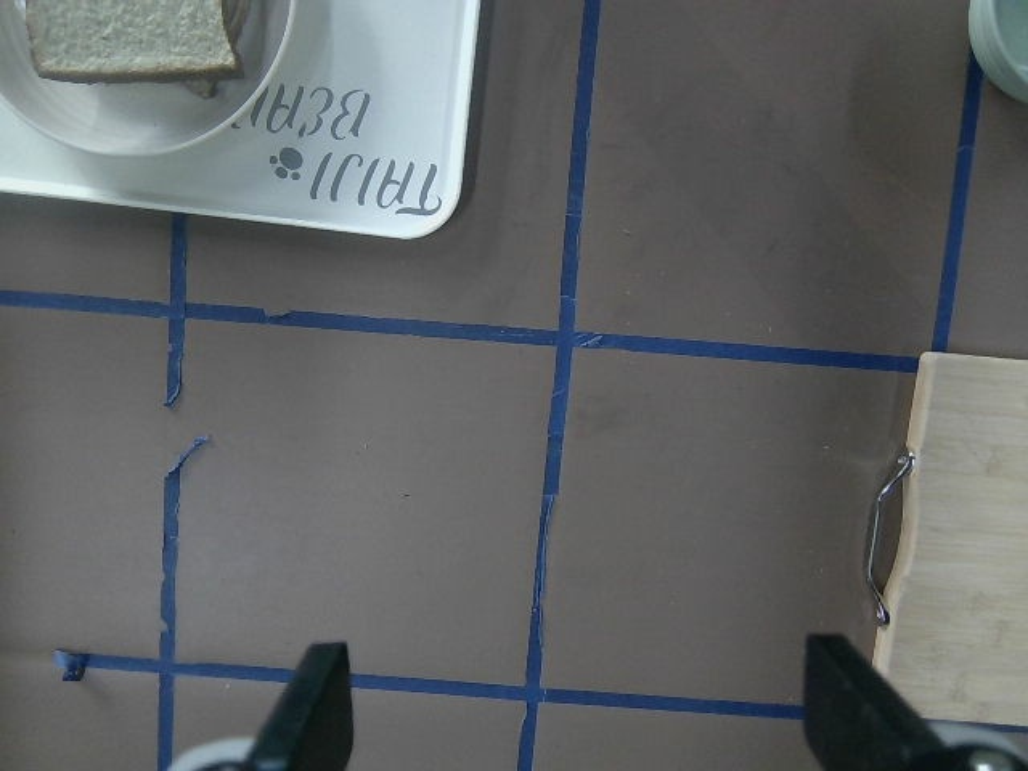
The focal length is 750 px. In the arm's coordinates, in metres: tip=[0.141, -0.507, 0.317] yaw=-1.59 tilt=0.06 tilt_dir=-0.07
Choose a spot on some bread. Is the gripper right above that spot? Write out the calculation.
Bread: at (87, 40)
Where the gripper would land: (536, 448)
Gap right in the image ≈ -0.243 m
Gap up in the image ≈ 0.240 m
Image right, in the arm's axes = (cos(yaw), sin(yaw)) = (cos(-1.59), sin(-1.59)) = (-0.019, -1.000)
Image up, in the arm's axes = (-sin(yaw), cos(yaw)) = (1.000, -0.019)
Move = gap right × image right + gap up × image up = -0.243 × (-0.019, -1.000) + 0.240 × (1.000, -0.019) = (0.245, 0.238) m
Target = tip + move = (0.141, -0.507) + (0.245, 0.238) = (0.386, -0.269) m
Length of the move = √(0.245² + 0.238²) = 0.342 m
Lined up (within 0.02 m)? 0.342 ≥ 0.02, so no
